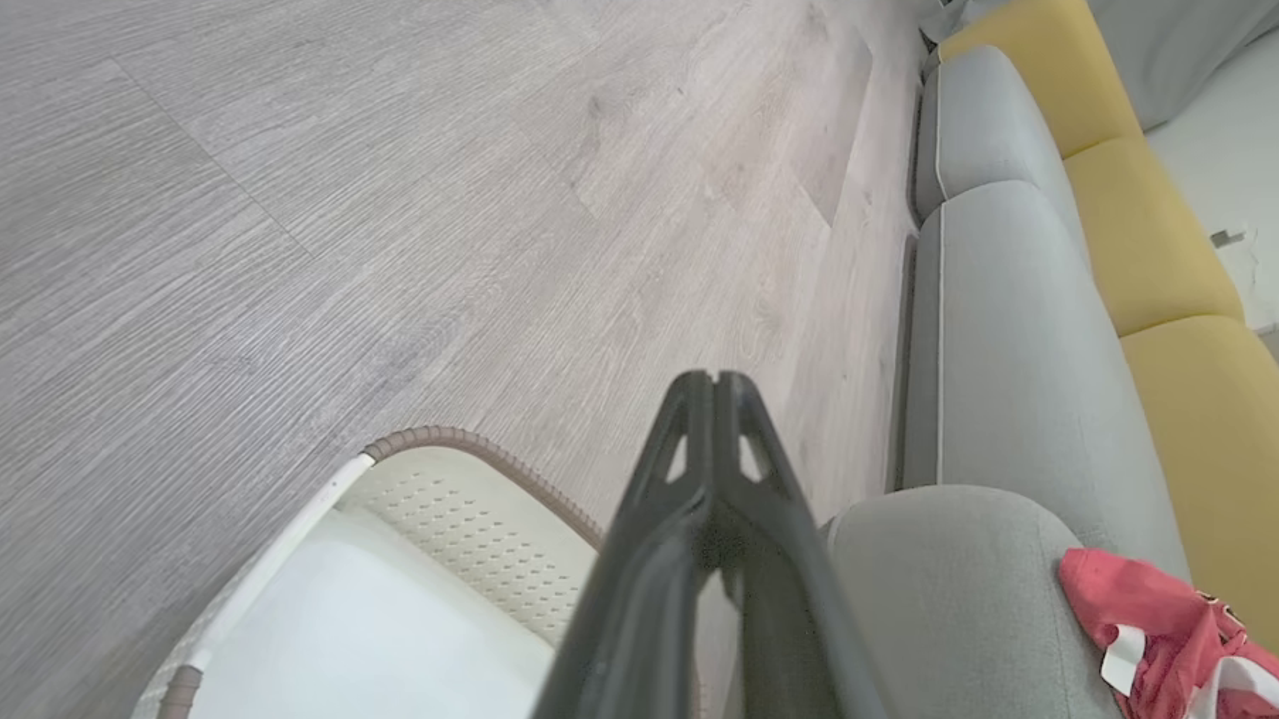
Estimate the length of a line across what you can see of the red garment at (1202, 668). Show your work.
True span ≈ 12.1 cm
Endpoints: (1119, 705), (1255, 645)
Apparent span = √((1255 - 1119)² + (705 - 645)²) = 149 px
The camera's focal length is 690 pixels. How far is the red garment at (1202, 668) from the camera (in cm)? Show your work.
Depth = focal length · true span / apparent span = 690 · 12.1 / 149 = 56.0 cm
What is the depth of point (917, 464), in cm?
117.4
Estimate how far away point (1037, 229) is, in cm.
157.2
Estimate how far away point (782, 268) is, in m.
1.209
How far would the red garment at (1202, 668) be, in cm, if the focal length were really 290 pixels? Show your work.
Depth = focal length · true span / apparent span = 290 · 12.1 / 149 = 23.6 cm
